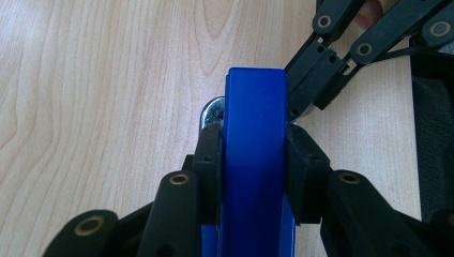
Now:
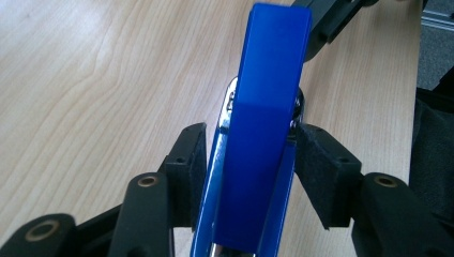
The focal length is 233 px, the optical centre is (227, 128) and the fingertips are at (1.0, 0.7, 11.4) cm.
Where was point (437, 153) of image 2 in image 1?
[431, 134]
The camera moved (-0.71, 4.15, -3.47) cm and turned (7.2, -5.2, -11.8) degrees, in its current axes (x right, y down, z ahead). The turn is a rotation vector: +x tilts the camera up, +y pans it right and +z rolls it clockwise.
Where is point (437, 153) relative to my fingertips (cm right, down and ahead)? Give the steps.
Same point in image 1: (431, 134)
Lens distortion: small
Corrected for the turn = (431, 134) rotated by (-7.2, 5.2, 11.8) degrees = (468, 214)
Disparity in y = 214 − 153 = 61 px
Pixels from centre = 214 − 128 = 86 px
Depth = (focal length × move down − pixels from centre × move ahead) ÷ disparity = (233 × 4.15 − 86 × (-3.47)) ÷ 61 = (966.95 − (-298.42)) ÷ 61 = 1265.37 ÷ 61 = 20.7 cm
Right of the camera ≈ 18.9 cm
Down from the camera ≈ 2.2 cm
From the fingertips = (right, down, depth) − fingertips = (18.9, 2.2, 20.7) − (1.0, 0.7, 11.4) = (17.9, 1.5, 9.3) cm
Between the fingers? no
